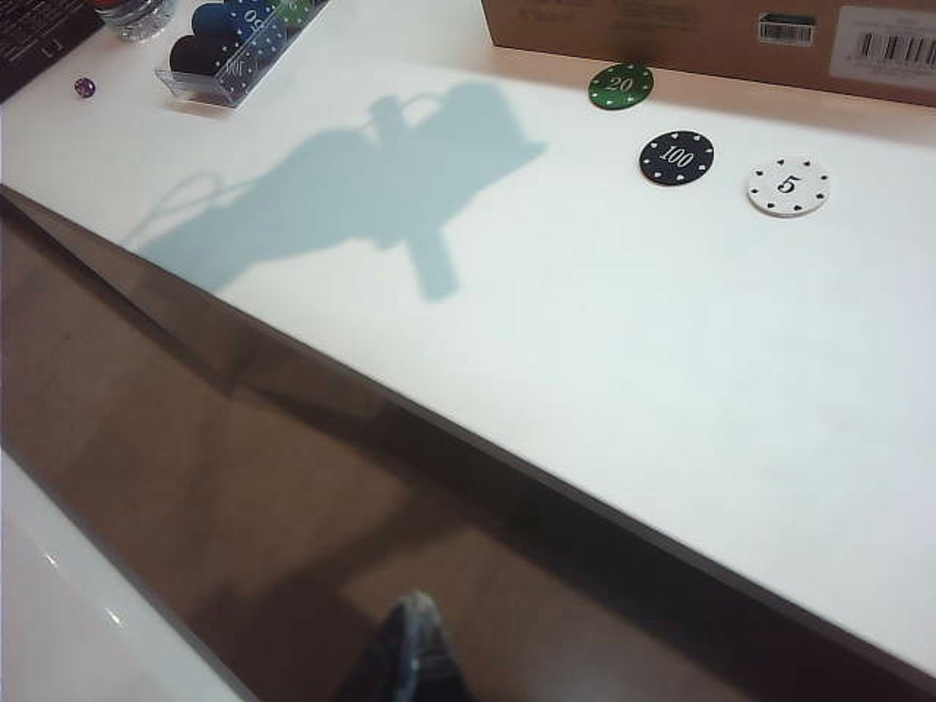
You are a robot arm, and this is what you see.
Input: Should the TCP slide left or right to align with the white chip at (787, 186)? Reply in plain English.
Output: Right!
Input: The green chip at (622, 84), relative to the gripper: left side or right side? Reply in plain English.
Output: Easy: right.
Input: So is the box at (872, 50) left of the fingers, or right of them? Reply in plain English.
Output: Pretty sure it's right.
